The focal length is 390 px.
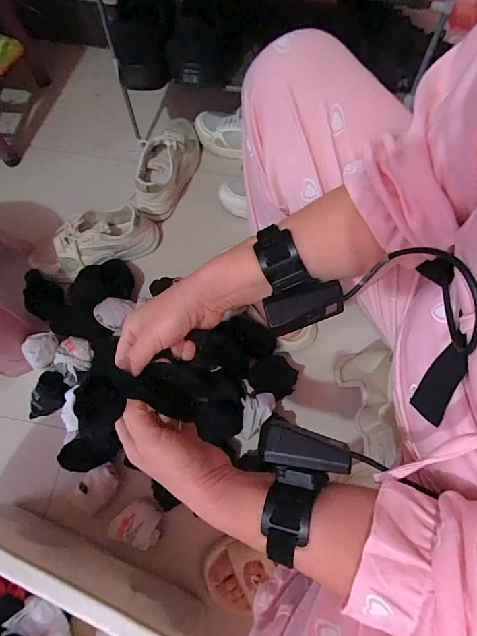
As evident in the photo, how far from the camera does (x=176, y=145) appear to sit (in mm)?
816

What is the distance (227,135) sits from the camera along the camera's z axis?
2.822 ft

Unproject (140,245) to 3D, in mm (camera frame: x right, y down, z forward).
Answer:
(-204, -151, 804)

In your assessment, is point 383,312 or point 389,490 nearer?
point 389,490

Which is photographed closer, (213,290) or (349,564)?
(349,564)

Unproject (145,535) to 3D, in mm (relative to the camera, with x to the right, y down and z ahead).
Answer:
(-144, 336, 595)

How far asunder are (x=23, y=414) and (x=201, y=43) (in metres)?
0.76

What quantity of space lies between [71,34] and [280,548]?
1.32 metres

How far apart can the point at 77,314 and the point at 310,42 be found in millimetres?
572

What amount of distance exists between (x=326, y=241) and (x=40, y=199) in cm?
86.1

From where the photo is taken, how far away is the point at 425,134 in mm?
281

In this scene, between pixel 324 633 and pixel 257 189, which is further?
pixel 257 189

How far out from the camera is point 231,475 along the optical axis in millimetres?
327

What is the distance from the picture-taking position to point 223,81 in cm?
73.6

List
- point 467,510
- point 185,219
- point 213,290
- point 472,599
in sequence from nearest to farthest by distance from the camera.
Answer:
point 472,599, point 467,510, point 213,290, point 185,219

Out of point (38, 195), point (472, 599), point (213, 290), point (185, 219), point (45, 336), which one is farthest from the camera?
point (38, 195)

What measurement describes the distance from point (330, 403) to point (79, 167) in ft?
2.60

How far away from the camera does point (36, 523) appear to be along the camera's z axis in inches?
22.91

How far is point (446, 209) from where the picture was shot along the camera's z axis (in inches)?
11.31

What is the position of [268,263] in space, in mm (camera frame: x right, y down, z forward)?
(27, -48, 343)

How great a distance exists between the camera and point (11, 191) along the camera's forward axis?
926 mm

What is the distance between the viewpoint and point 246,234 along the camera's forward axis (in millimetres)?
822

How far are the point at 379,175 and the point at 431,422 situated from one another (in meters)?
0.20
